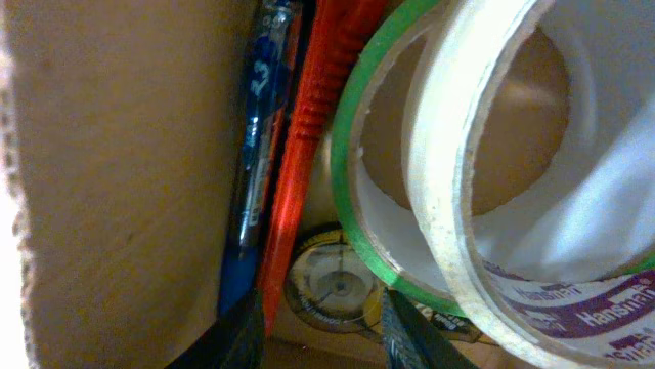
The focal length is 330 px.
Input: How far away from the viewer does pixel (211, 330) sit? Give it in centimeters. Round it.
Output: 7
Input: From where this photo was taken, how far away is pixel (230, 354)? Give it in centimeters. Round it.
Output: 6
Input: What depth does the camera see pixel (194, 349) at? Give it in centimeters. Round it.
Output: 6
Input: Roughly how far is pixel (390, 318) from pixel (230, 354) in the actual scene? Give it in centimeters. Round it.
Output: 4
